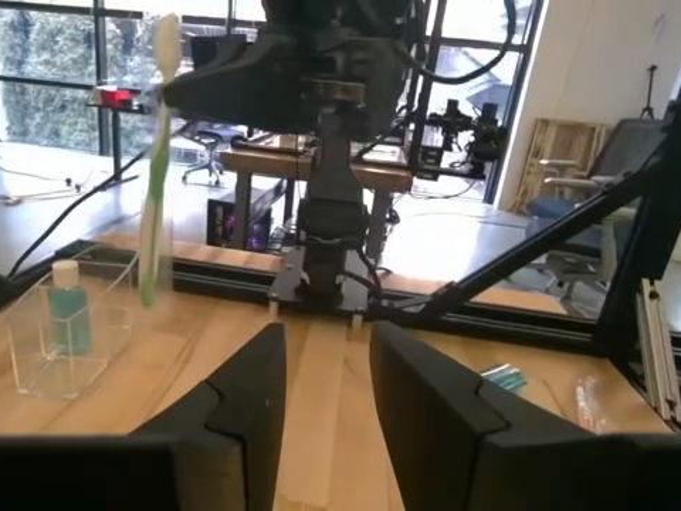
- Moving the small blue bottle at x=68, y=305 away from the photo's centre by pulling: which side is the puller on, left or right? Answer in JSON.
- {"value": "left"}
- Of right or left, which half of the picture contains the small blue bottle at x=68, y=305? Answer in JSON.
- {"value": "left"}
